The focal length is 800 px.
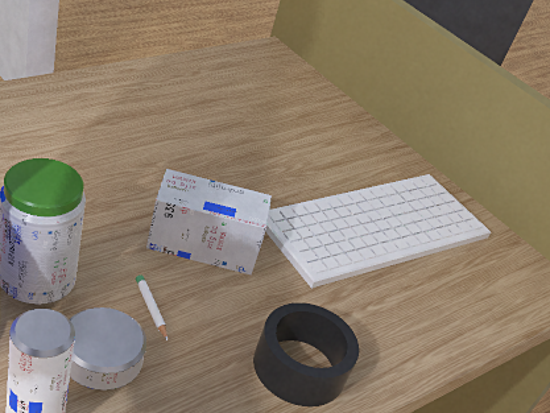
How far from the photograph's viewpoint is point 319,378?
31.23 inches

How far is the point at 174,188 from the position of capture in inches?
36.24

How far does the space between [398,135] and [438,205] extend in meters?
0.182

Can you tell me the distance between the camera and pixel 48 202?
75.2 cm

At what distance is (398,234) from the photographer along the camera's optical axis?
1.060 metres

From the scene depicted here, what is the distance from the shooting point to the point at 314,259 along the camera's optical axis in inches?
38.47

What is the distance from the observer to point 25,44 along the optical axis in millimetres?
2192

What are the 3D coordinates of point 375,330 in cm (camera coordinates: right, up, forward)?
(11.5, -14.3, 93.4)

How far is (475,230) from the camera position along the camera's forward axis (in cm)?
111.1

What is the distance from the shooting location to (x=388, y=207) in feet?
3.598

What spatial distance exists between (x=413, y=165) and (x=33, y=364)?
2.435ft

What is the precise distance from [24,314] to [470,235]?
2.136 feet

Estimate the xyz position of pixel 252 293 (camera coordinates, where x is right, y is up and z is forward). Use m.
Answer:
(-0.026, -0.101, 0.929)

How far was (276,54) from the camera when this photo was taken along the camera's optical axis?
1.392 meters

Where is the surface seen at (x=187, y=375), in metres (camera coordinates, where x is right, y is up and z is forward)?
(-0.089, -0.173, 0.812)

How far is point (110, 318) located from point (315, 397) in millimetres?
223
